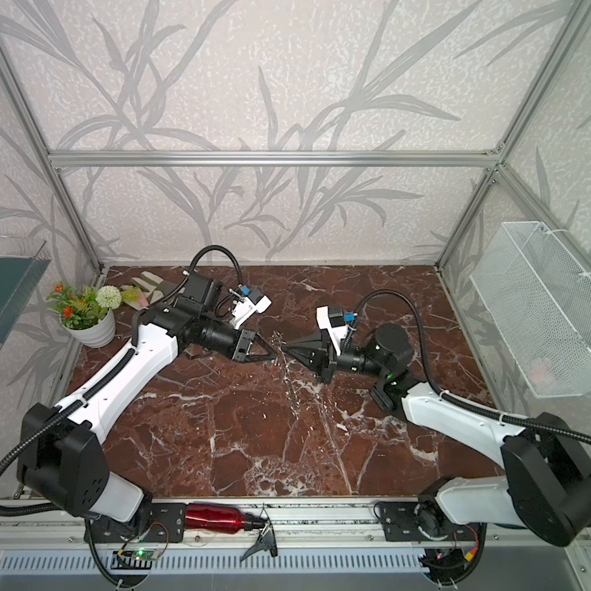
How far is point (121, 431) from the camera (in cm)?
88.0
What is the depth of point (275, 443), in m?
0.861
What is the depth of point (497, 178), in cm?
98.2
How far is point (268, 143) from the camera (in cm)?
96.6
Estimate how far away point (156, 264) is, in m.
1.259
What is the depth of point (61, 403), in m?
0.448
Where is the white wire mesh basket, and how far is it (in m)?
(545, 336), 0.814 m
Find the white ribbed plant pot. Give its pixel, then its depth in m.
(97, 336), 0.974 m
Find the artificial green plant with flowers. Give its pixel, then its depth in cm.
(82, 307), 88.4 cm
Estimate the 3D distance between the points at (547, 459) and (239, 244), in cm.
94.7
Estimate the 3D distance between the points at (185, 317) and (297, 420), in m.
0.467
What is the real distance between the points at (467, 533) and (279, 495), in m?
0.385
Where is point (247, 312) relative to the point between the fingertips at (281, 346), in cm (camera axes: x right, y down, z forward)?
-6.7, -6.8, -1.0
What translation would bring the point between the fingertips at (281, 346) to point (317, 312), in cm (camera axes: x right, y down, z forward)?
6.0, -7.0, -5.7
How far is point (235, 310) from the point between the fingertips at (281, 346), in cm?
11.7
